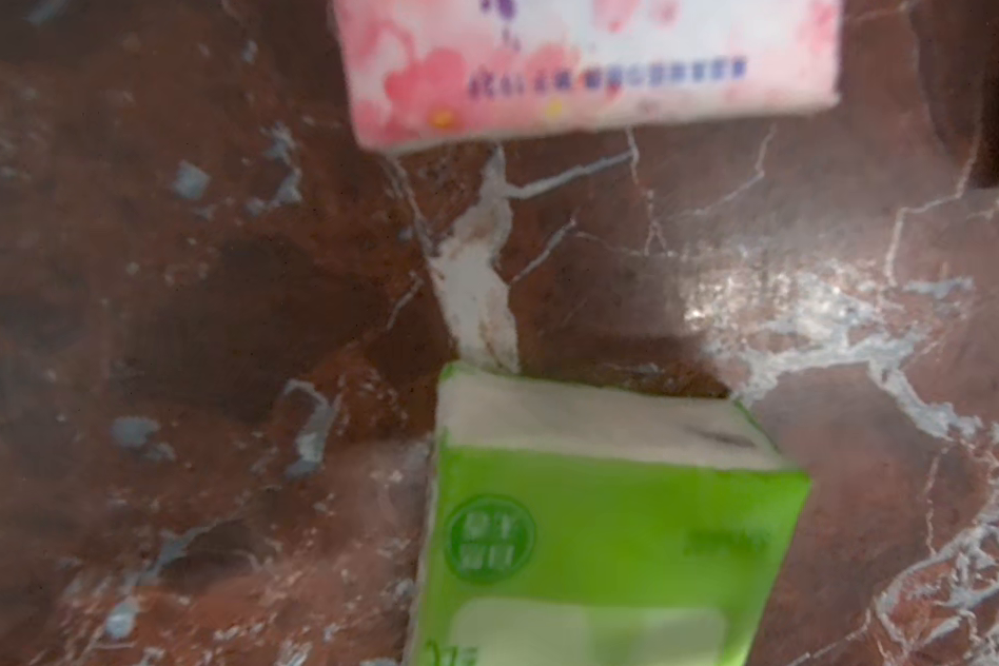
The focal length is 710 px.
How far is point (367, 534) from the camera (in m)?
0.12
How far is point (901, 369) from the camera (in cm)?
12.7
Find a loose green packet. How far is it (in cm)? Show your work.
Pixel: (567, 594)
Opposite edges: (415, 609), (745, 657)
Span in pixels = √((745 - 415)² + (657 - 609)²) = 333 px
Actual span ≈ 4.9 cm
Depth = focal length · actual span / span in pixels = 710 · 4.9 / 333 = 10.4 cm
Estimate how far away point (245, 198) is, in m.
0.10
